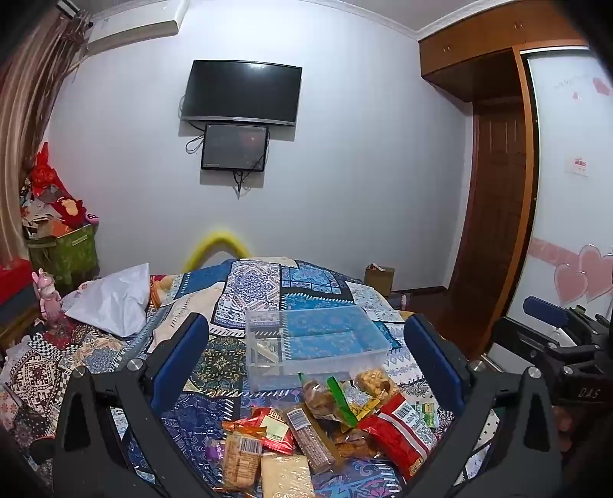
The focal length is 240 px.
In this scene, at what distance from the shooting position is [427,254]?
199.7 centimetres

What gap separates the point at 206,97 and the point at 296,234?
1086 millimetres

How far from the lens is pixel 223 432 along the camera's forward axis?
24.8 centimetres

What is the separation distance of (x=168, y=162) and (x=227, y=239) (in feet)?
2.122

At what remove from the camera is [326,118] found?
4.657ft

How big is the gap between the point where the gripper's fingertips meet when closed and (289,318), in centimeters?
41.5

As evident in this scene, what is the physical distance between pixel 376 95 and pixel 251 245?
56.38 inches

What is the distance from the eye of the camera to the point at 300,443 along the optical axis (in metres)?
0.211

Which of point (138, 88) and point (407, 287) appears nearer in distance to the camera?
point (138, 88)

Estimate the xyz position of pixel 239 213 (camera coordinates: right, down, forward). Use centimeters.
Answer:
(-43.4, -22.2, 145.8)

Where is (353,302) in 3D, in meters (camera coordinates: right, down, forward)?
(0.139, 0.166, 0.697)

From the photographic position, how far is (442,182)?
71.59 inches

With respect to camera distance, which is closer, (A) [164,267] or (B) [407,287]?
(A) [164,267]

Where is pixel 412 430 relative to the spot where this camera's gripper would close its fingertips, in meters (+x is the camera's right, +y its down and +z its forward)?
(0.134, 0.199, 0.081)

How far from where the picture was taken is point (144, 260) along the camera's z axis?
134.8cm

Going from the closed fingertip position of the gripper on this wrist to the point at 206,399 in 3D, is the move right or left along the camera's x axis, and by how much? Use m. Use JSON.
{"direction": "left", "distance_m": 0.169}

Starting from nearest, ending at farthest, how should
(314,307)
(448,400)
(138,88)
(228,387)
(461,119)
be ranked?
(448,400) → (228,387) → (314,307) → (138,88) → (461,119)

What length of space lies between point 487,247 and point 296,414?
6.900 feet

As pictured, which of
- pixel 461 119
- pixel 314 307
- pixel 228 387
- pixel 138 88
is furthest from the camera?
pixel 461 119

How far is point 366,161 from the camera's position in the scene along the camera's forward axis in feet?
5.187

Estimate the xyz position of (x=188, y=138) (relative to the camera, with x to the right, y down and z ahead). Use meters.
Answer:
(-0.747, -0.687, 1.227)

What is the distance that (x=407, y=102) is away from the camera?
1.520 meters

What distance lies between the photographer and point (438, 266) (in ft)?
6.835

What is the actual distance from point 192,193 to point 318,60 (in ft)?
4.139

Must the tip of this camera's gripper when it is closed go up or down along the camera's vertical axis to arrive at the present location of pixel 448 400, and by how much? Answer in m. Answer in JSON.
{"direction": "down", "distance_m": 0.022}

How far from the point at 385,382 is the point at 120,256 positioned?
68.53 inches

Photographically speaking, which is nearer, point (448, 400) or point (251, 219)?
point (448, 400)
